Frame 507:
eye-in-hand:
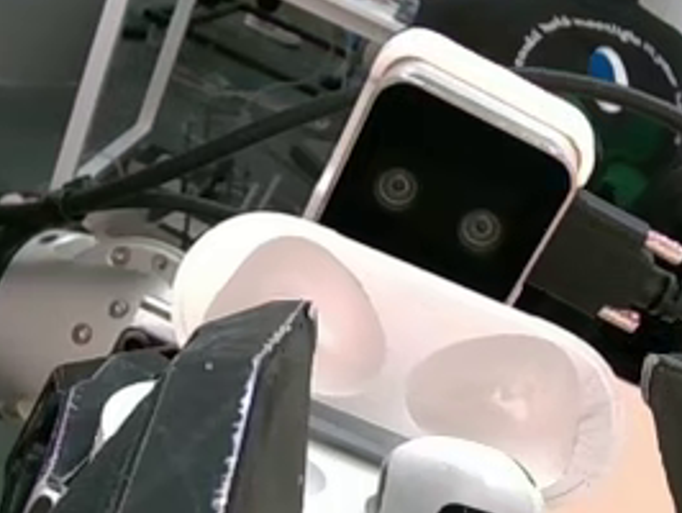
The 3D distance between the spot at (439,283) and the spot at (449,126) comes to 6.1 centimeters.
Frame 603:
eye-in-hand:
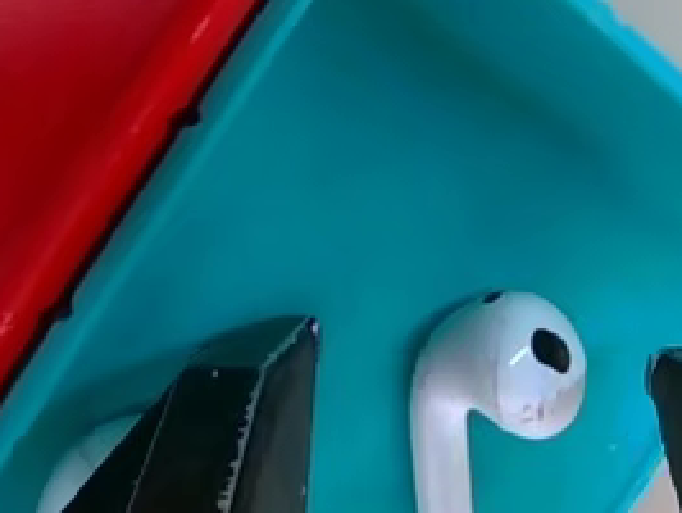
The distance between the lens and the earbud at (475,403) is 10.9 centimeters.
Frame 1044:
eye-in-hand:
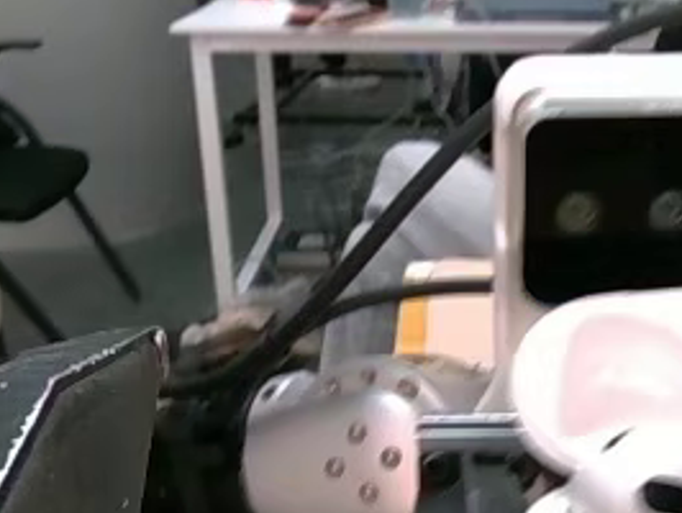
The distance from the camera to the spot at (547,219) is 19.5 centimeters.
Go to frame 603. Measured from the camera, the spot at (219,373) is 8.9 centimeters away.
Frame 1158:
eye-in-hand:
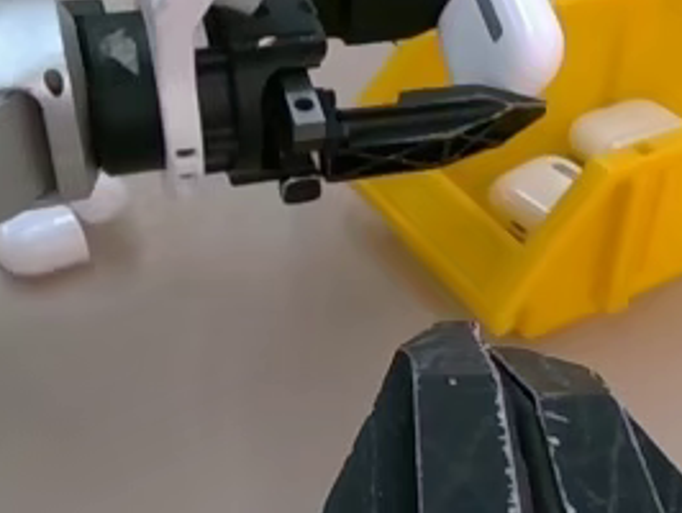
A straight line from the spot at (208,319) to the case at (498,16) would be 14.8 centimeters long.
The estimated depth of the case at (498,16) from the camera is 31.6 centimeters.
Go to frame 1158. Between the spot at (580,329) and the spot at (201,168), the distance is 15.6 centimeters.
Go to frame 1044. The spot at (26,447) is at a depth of 7.0 centimeters.
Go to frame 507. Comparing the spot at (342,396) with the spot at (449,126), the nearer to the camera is the spot at (342,396).
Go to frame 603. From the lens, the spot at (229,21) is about 8.2 centimeters away.
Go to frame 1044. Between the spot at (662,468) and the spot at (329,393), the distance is 15.3 centimeters.
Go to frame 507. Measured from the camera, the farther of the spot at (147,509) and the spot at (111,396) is the spot at (111,396).
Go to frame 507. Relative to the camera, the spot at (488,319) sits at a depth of 12.0 centimeters.
